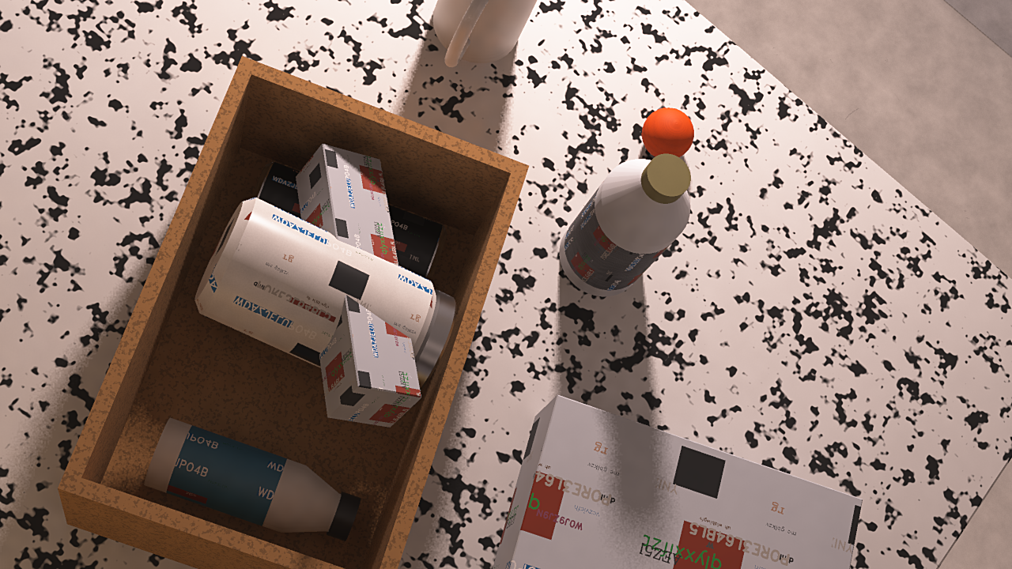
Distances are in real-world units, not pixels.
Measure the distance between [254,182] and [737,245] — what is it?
0.37m

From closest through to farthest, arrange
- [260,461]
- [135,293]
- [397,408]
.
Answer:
[397,408], [260,461], [135,293]

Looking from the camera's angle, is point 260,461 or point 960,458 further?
point 960,458

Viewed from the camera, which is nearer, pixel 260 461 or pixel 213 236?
pixel 260 461

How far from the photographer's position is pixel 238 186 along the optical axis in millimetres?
1056

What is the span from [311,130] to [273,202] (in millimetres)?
55

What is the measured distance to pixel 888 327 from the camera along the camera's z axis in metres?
1.14

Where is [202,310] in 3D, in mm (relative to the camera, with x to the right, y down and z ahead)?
(-186, 16, 907)

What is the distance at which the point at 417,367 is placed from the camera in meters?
0.92

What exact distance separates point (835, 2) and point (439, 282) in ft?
4.47

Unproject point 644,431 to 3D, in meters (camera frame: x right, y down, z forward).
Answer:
(0.094, 0.099, 1.002)

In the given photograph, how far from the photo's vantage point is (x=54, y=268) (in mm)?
1010

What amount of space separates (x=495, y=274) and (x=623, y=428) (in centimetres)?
15.9

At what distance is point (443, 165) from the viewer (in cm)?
99.7

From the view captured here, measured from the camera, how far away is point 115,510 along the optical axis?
0.86 meters

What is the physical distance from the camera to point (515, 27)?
3.588ft

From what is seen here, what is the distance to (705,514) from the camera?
99.3cm
